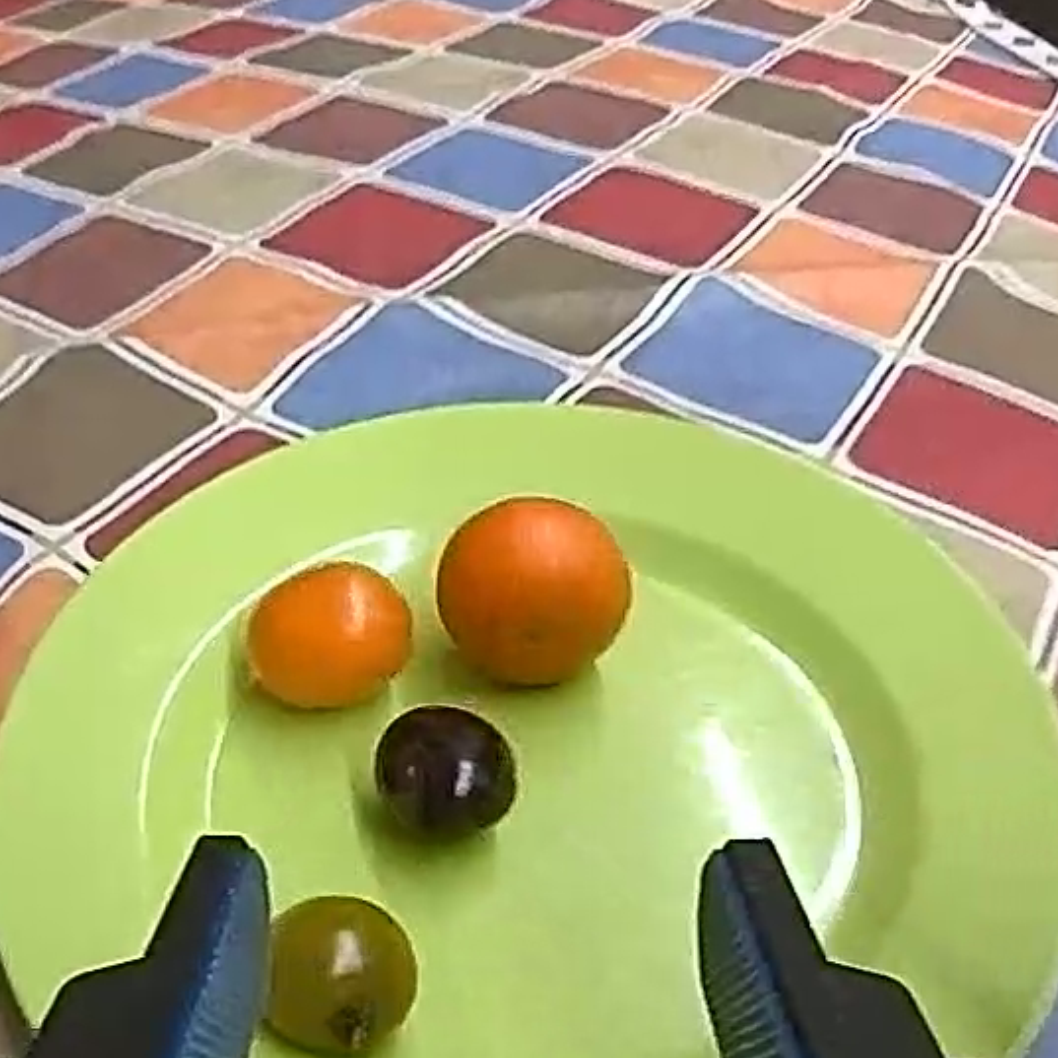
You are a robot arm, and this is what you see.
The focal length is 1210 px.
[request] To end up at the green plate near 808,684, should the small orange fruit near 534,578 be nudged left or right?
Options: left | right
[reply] right
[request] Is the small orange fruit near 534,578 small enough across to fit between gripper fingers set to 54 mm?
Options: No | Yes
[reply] Yes
